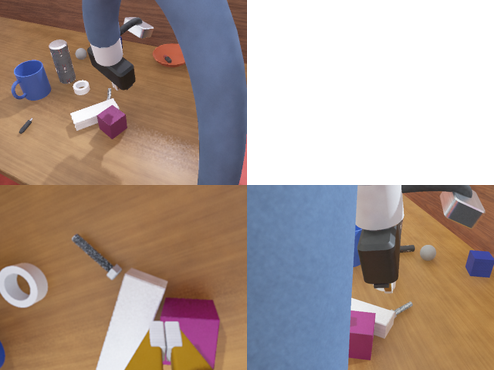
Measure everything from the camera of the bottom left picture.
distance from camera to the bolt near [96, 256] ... 230 millimetres
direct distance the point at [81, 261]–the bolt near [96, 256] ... 26 millimetres
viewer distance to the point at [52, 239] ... 251 millimetres
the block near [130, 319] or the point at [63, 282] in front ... The block near [130, 319]
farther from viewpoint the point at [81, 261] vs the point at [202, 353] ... The point at [81, 261]
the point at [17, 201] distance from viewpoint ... 251 millimetres
